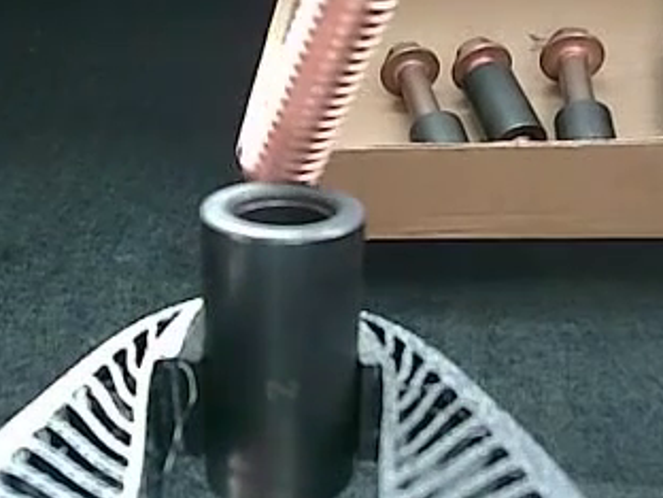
Question: How far off is the surface at x=432, y=94 from whoever took this picture?
Answer: Approx. 32.4cm

Question: Could you check if the sleeve located at x=279, y=324 is closer to the camera than 20cm? Write 1 for yes and 0 for no.
Answer: 1

Question: Camera-to-surface at x=243, y=216 range?
Answer: Approx. 12.3cm

Question: Work out how far the cardboard box located at x=579, y=201 is from the camera's viewpoint.
Answer: Approx. 27.1cm

Question: Which is nearer to the camera, would you say: the surface at x=530, y=233 or the surface at x=154, y=22?
Answer: The surface at x=530, y=233

Question: What is the distance between the camera and the surface at x=409, y=9?
Answer: Approx. 36.6cm

Question: Let me know the depth of the surface at x=247, y=230.
Answer: Approx. 11.2cm

